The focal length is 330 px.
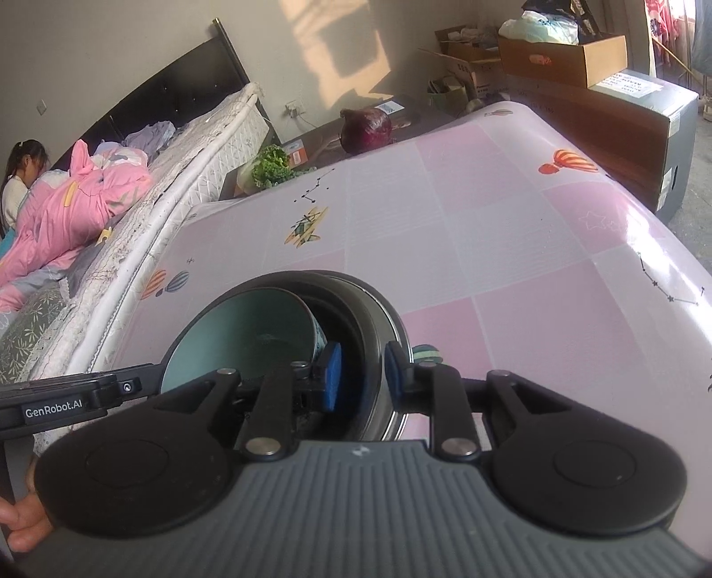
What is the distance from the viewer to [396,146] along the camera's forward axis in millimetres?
471

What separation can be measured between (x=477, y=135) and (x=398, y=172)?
0.439 ft

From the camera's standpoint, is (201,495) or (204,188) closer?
(201,495)

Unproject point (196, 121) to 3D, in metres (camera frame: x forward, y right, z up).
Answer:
(1.480, -0.881, 0.795)

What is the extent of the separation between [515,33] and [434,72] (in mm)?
1064

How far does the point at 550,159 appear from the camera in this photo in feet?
1.072

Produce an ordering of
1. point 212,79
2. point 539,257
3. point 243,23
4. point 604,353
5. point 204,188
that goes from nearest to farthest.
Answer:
point 604,353
point 539,257
point 204,188
point 243,23
point 212,79

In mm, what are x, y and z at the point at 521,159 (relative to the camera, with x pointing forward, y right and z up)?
(343, 189, 130)

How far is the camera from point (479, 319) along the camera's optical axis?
22.6 cm

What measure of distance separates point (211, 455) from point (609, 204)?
350 mm

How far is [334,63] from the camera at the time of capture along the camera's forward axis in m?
1.592

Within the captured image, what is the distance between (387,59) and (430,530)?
1.979m

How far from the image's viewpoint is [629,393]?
0.143m

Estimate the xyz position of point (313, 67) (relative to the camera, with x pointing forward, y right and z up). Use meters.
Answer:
(1.596, -0.265, 1.135)

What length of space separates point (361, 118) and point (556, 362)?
507 mm

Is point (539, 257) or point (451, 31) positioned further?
point (451, 31)

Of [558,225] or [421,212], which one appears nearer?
[558,225]

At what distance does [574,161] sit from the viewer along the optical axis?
0.318 m

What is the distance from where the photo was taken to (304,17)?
1.387 metres

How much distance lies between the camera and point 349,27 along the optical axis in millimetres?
1449

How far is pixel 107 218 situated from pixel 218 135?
52.1cm

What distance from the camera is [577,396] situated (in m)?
0.159

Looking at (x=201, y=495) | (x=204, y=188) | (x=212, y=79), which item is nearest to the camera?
(x=201, y=495)
